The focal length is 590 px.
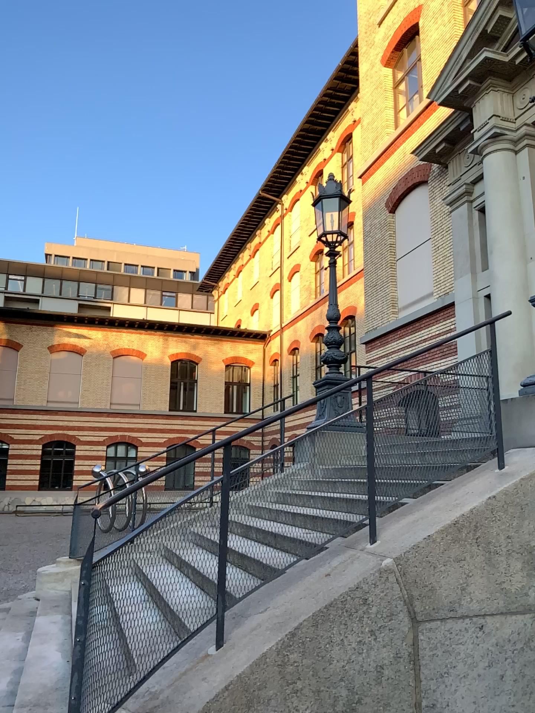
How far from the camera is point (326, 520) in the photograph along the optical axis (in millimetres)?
3314

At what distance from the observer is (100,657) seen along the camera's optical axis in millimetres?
2330

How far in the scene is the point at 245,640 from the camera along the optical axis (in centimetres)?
282

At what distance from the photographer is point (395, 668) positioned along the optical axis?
302 cm

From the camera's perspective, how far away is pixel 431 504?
358 cm

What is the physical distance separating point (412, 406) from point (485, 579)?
1063 mm

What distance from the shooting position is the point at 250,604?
314cm

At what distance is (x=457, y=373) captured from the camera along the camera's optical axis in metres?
3.94

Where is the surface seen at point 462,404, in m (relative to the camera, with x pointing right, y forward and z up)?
(1.30, 3.93, -0.37)

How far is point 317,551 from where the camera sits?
3.40 meters

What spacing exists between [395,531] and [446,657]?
67 cm

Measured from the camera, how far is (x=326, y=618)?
2.91m

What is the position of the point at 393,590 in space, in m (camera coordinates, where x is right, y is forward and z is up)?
(0.66, 3.11, -1.27)

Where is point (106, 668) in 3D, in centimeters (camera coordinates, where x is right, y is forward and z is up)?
(-64, 235, -127)
